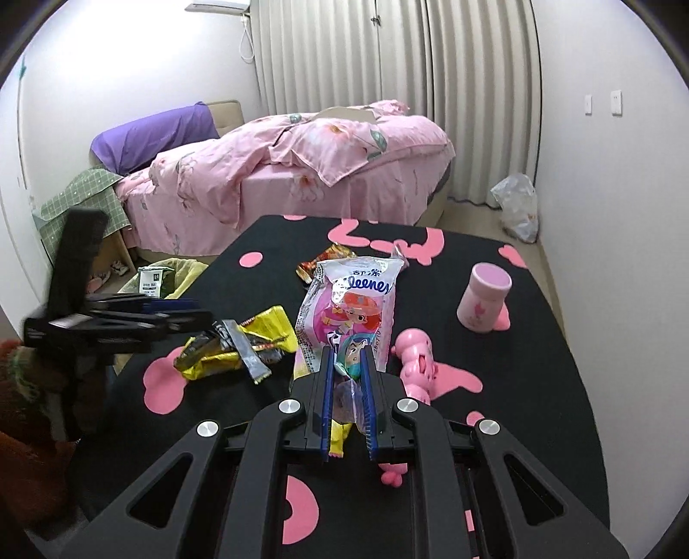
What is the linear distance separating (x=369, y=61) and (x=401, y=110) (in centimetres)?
83.4

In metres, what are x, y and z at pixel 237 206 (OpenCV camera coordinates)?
(-0.315, -0.245, 0.713)

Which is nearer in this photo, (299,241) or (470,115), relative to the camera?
(299,241)

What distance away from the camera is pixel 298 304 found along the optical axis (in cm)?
32.1

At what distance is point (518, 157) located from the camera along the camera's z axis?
1.600 metres

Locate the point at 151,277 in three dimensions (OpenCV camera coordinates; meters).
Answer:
(-0.379, -0.023, 0.423)

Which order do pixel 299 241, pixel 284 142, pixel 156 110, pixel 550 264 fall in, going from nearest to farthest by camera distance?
pixel 299 241 → pixel 284 142 → pixel 550 264 → pixel 156 110

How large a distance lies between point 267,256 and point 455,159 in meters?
2.062

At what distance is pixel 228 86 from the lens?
1946 mm

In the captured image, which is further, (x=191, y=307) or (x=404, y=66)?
(x=404, y=66)

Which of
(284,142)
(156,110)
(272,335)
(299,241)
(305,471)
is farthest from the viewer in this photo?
(156,110)

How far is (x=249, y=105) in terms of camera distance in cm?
226.4

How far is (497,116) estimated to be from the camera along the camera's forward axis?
1.502 meters

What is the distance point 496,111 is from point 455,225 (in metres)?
1.069

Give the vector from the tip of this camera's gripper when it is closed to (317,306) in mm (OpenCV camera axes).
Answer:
(-15, -28, 7)

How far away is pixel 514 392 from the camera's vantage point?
0.710 feet

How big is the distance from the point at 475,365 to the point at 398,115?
5.444 ft

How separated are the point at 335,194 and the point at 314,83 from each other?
228.5cm

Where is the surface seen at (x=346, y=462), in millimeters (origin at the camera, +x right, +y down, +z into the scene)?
(1, 134, 176)

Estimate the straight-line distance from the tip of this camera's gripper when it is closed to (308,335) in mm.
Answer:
24

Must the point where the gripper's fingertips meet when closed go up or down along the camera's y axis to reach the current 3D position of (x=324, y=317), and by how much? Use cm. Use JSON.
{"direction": "up", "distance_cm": 2.3}

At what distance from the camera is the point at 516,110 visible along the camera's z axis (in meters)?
1.385

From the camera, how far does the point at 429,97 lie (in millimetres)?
1648

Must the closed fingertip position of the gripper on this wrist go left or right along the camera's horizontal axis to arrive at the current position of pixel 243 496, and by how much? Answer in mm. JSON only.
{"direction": "left", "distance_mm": 24}

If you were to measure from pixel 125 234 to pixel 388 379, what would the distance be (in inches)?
82.86

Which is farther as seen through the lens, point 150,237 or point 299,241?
point 150,237

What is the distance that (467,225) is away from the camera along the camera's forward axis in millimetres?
1690
